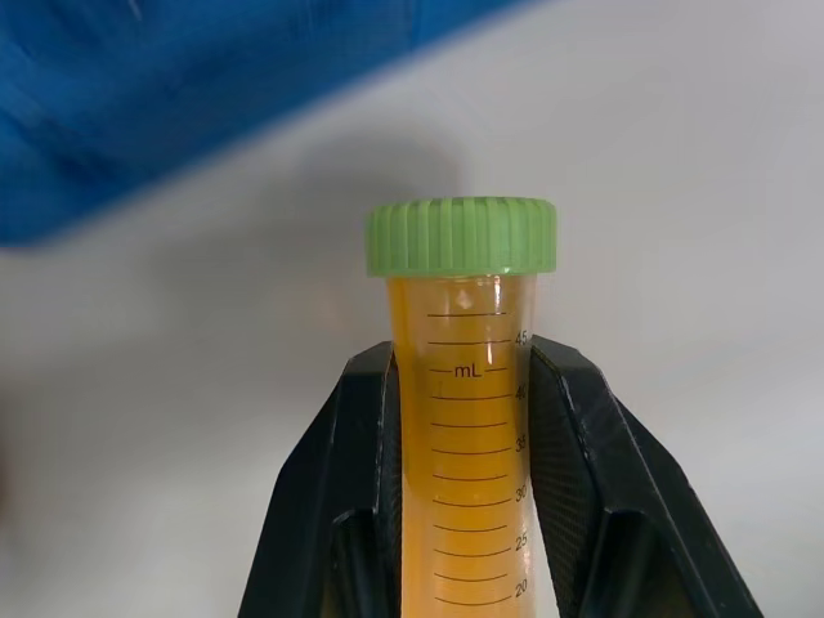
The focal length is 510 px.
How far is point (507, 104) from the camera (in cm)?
12.7
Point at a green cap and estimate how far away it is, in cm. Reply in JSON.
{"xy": [461, 234], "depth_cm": 7.9}
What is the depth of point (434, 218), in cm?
8.0
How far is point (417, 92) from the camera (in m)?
0.129
